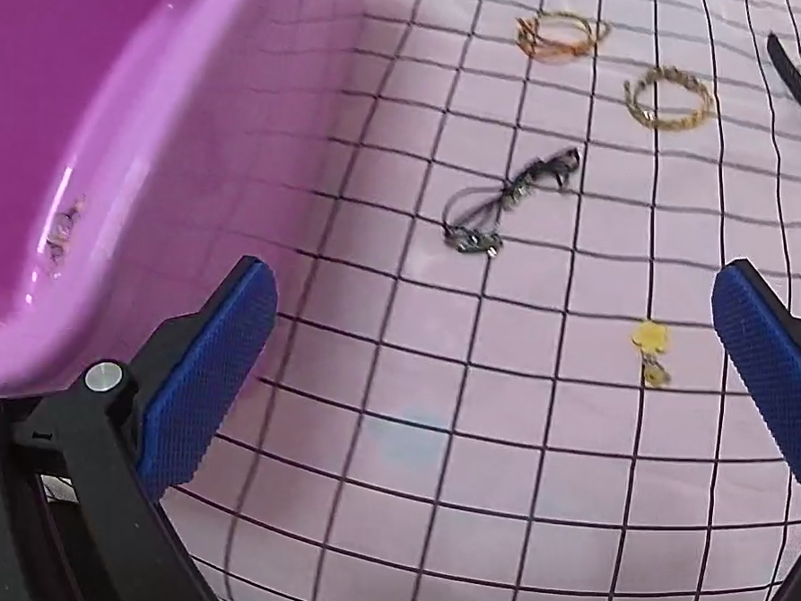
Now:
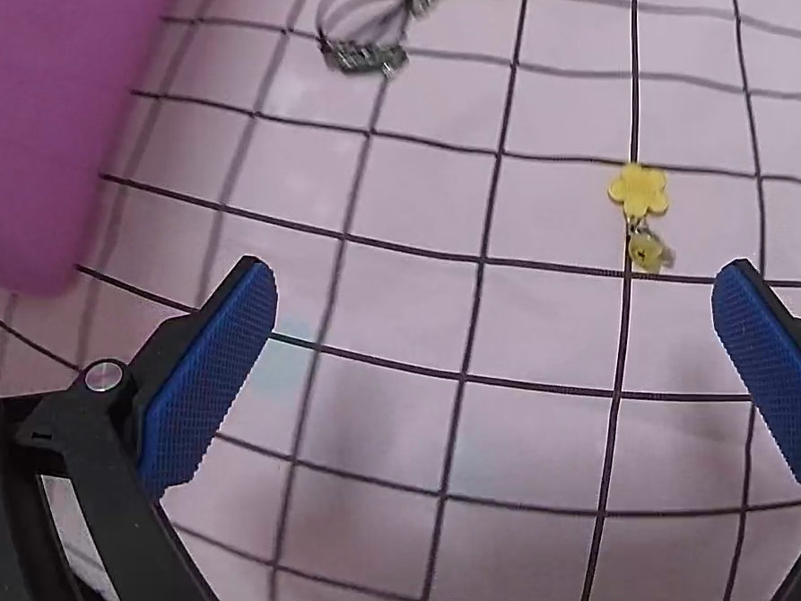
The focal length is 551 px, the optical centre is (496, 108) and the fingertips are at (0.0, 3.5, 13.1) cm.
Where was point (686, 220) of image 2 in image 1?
[679, 356]
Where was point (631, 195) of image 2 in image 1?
[646, 340]
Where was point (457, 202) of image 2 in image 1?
[539, 342]
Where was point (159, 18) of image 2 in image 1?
[308, 190]
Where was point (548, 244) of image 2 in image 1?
[595, 369]
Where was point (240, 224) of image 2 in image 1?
[393, 354]
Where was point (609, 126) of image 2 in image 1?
[634, 295]
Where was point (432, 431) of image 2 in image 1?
[526, 480]
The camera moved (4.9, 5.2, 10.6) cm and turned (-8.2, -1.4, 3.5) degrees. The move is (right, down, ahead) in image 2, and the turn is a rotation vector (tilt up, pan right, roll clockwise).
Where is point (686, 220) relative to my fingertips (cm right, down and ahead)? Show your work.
Same point in image 1: (679, 356)
Lens distortion: too large to triangulate
Estimated depth: about 17.8 cm
Right of the camera: about 6.5 cm
Down from the camera: about 3.8 cm
From the fingertips = (right, down, depth) - fingertips = (6.5, 3.8, 17.8) - (0.0, 3.5, 13.1) = (6.5, 0.3, 4.7) cm
Between the fingers? no
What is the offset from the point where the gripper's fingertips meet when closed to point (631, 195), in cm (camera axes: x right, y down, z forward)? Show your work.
Same point in image 1: (646, 340)
Lens distortion: too large to triangulate
Estimated depth: about 18.2 cm
Right of the camera: about 4.6 cm
Down from the camera: about 3.0 cm
From the fingertips = (right, down, depth) - fingertips = (4.6, 3.0, 18.2) - (0.0, 3.5, 13.1) = (4.6, -0.5, 5.1) cm
Between the fingers? no
